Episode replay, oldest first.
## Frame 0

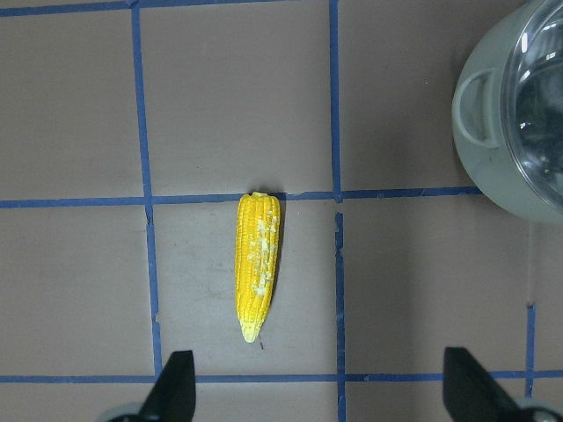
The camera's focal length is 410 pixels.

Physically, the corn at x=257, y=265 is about 180 mm in length.
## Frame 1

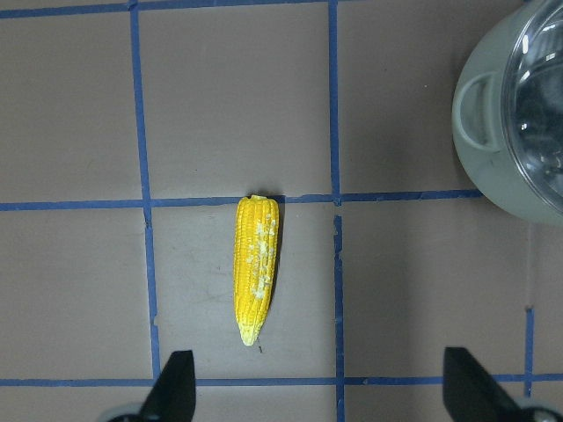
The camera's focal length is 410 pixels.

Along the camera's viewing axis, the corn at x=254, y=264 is 467 mm out.
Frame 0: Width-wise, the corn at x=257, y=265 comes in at 50 mm.
